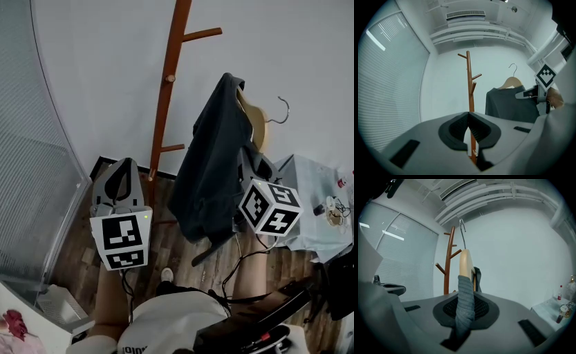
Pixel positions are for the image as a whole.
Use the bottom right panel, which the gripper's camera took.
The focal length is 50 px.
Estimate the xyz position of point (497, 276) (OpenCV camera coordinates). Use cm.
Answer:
(34.8, 13.4, 55.2)

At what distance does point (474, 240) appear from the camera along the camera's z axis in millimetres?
800

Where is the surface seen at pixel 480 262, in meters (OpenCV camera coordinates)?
(0.171, -0.037, 0.694)

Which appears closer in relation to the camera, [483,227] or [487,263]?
[487,263]

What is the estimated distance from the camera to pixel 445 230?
1.18m

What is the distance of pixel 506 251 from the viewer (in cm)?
53.4

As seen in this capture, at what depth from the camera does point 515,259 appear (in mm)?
469

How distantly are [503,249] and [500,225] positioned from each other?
1.405 feet

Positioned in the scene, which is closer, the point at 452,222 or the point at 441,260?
the point at 441,260

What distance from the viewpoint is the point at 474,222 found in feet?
2.82

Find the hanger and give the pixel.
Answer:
[465,262]

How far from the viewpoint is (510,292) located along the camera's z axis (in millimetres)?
442

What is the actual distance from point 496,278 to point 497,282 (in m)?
0.04

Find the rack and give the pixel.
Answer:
(449, 264)

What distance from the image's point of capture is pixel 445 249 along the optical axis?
117.6 cm

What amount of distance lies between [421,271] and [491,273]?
1.06m

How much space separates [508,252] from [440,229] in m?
1.48

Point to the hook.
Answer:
(461, 227)

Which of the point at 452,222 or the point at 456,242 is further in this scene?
the point at 452,222

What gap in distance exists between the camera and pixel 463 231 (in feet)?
3.20
